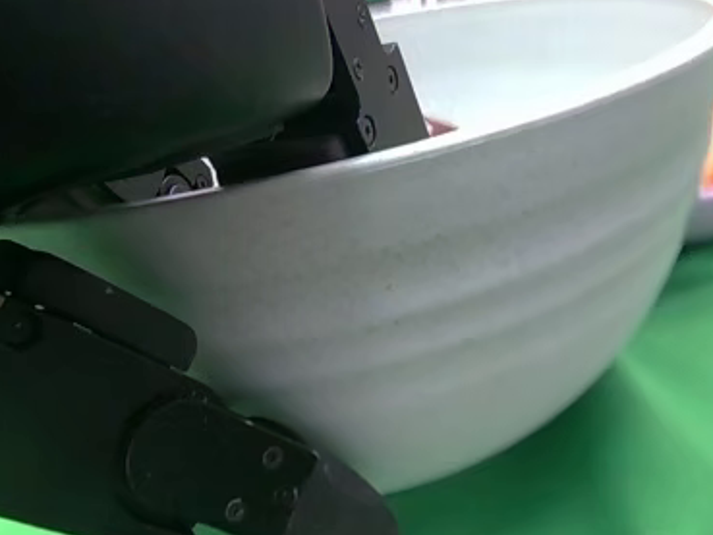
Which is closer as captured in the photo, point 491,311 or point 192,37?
point 192,37

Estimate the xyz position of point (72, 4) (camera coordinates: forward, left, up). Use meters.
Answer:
(0.075, 0.028, 0.026)

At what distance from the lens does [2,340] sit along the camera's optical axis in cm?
9.1

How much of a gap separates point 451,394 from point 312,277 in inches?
1.61

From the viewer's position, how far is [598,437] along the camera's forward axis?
0.608 ft

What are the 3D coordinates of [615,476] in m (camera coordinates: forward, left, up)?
(0.172, -0.059, -0.048)

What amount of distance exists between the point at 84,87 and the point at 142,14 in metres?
0.010

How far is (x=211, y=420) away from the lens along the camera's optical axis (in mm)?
108

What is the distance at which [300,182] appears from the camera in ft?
0.372

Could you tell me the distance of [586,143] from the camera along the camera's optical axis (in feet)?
0.421

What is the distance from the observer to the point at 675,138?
146mm

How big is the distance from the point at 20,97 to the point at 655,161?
0.113 metres

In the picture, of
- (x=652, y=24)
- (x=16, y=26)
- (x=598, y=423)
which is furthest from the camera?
(x=652, y=24)

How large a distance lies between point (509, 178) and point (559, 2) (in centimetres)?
15.4

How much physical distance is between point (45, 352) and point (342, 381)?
5.6 cm

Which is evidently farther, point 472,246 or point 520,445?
point 520,445

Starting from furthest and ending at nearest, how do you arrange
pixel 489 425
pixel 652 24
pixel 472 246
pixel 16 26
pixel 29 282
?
pixel 652 24 > pixel 489 425 > pixel 472 246 > pixel 29 282 > pixel 16 26

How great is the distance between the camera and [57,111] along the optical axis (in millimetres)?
75

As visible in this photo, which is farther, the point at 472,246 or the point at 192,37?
the point at 472,246

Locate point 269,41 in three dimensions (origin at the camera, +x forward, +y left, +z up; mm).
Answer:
(91, 10, 27)

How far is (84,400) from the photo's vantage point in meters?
0.097

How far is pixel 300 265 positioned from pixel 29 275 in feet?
0.131

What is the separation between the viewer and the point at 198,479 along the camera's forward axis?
0.107 m
